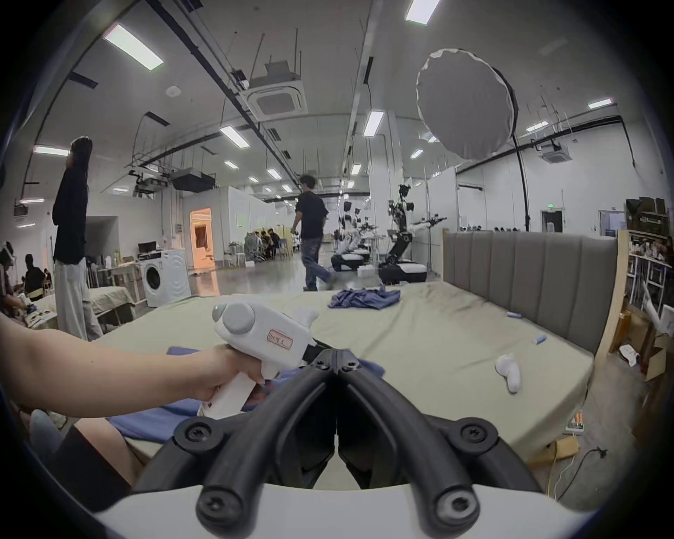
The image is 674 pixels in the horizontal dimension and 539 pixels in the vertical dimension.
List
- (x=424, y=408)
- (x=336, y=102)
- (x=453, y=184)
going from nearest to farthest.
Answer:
(x=424, y=408)
(x=453, y=184)
(x=336, y=102)

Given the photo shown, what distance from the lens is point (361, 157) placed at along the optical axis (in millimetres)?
7020

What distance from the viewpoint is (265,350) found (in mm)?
209

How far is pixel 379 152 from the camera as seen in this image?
595.5 centimetres

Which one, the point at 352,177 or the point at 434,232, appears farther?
the point at 352,177

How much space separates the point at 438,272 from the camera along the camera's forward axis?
10.796ft

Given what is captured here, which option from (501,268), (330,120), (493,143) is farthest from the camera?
(330,120)

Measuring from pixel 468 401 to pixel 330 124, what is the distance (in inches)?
326.65

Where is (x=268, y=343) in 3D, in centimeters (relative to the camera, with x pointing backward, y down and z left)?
(-21.3, 8.4, 7.9)

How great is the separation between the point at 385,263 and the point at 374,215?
3821 mm

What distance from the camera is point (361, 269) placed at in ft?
12.290

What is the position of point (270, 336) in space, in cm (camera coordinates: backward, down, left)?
(-21.7, 7.7, 7.7)

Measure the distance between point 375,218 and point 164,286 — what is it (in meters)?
5.948

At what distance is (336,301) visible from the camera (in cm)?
99.5

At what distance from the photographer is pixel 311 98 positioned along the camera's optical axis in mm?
4710

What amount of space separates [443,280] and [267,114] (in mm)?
4051

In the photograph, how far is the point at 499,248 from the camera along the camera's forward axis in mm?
727

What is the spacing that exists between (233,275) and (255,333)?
5.421 metres

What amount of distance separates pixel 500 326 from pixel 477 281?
1.303 feet

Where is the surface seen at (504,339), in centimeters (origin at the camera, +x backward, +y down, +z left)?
(-48.0, 23.1, -55.6)

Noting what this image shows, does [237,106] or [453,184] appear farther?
[237,106]

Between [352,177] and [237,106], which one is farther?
[352,177]

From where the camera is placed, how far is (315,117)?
5.824m
